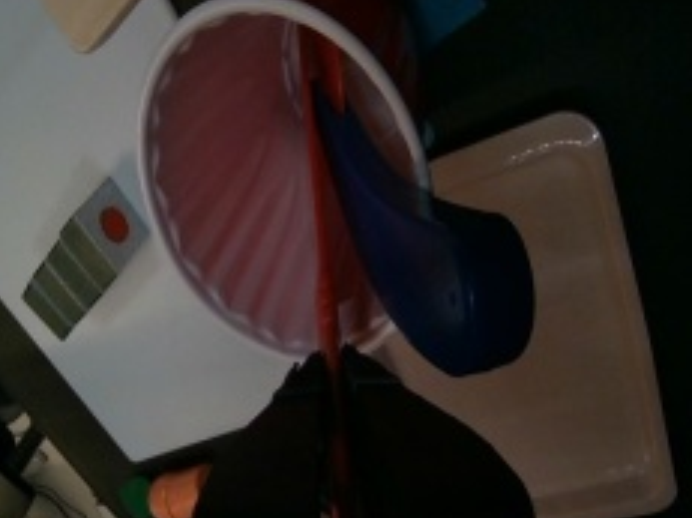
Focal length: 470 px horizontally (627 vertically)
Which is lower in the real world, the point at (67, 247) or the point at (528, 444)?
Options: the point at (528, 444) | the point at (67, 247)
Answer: the point at (528, 444)
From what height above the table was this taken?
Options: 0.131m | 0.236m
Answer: 0.236m
